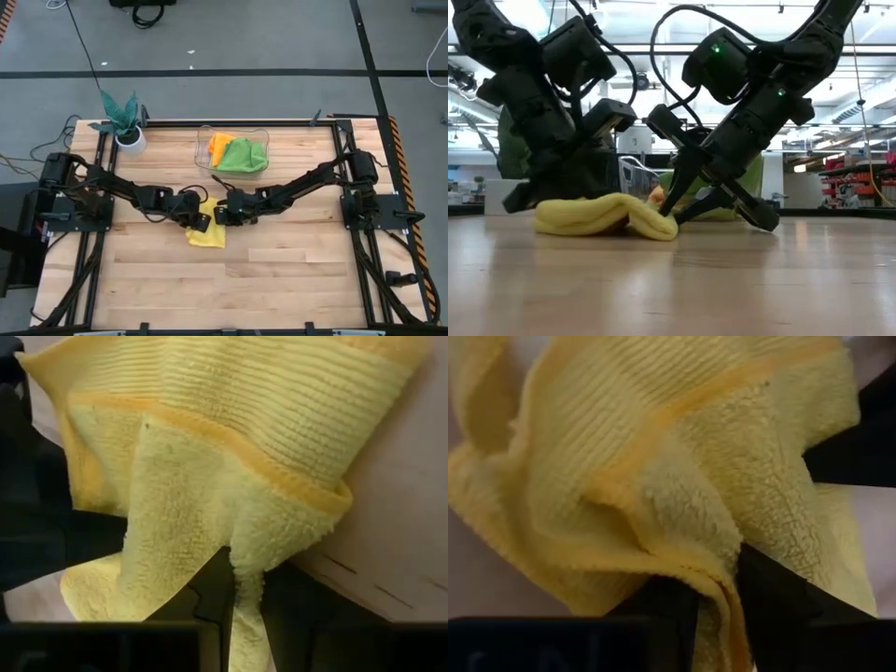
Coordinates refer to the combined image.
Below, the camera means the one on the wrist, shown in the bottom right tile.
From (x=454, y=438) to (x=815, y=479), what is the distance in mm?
117

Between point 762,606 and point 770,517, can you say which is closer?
point 762,606

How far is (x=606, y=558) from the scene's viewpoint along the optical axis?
87 millimetres

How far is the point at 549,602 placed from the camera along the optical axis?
0.325 ft

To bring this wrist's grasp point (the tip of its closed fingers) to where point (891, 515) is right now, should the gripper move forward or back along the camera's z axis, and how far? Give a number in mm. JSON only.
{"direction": "forward", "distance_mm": 25}

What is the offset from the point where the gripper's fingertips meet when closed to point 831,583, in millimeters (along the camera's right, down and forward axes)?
(45, 11, 4)

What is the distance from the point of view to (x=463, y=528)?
89 millimetres

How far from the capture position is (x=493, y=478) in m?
0.086

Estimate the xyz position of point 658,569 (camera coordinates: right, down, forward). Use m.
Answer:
(-0.004, 0.018, 0.083)

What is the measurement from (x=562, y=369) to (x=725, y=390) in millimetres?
48

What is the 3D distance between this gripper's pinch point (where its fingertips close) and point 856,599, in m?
0.068

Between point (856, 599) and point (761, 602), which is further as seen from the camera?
point (856, 599)

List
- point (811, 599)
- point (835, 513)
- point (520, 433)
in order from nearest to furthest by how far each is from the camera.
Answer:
point (811, 599) → point (520, 433) → point (835, 513)

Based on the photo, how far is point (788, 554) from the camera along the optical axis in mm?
102

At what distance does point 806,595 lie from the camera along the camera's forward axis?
0.213 feet

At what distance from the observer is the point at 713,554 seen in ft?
0.298

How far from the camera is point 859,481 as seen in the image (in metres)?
0.106

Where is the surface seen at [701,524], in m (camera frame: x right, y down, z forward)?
(0.009, 0.006, 0.088)

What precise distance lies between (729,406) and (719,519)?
3.5 cm

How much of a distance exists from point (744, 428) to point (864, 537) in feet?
0.259

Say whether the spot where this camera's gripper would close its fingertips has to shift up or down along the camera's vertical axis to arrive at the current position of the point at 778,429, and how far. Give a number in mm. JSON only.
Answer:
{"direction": "up", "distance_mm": 45}

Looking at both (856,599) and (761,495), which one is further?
(856,599)

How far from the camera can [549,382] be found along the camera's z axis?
0.278 ft

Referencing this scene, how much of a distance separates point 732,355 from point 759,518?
52 millimetres

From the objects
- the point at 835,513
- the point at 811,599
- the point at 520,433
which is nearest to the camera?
the point at 811,599

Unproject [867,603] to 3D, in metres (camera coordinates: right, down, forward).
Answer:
(0.088, 0.045, 0.129)

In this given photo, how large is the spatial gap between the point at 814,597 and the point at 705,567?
0.104 ft
